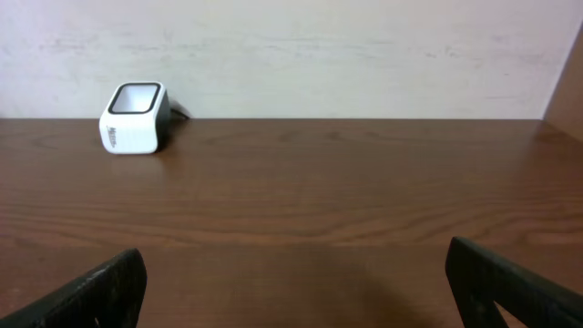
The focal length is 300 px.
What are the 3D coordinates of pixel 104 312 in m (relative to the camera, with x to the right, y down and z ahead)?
(-0.047, 0.038, 0.074)

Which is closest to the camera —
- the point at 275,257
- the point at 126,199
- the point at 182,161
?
the point at 275,257

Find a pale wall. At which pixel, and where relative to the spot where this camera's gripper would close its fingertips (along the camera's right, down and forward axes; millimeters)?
[319, 55], offset (55, -229, 438)

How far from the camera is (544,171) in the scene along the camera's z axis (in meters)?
0.438

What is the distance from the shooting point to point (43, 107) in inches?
22.85

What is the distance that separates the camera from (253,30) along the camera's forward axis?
510 mm

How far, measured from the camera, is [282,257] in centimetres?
29.8

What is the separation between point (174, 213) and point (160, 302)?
0.118 metres

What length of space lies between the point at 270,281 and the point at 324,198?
139mm

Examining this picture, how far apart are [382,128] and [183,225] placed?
396mm

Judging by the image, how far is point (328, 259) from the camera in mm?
296

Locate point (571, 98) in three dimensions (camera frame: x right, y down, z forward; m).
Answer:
(0.521, -0.118, 0.540)

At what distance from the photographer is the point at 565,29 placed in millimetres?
516

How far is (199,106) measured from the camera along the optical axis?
0.581 m

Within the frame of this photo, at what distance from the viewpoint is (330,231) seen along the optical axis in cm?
32.8

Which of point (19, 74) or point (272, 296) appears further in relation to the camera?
point (19, 74)

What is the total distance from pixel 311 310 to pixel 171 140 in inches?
15.01

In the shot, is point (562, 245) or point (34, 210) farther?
point (34, 210)
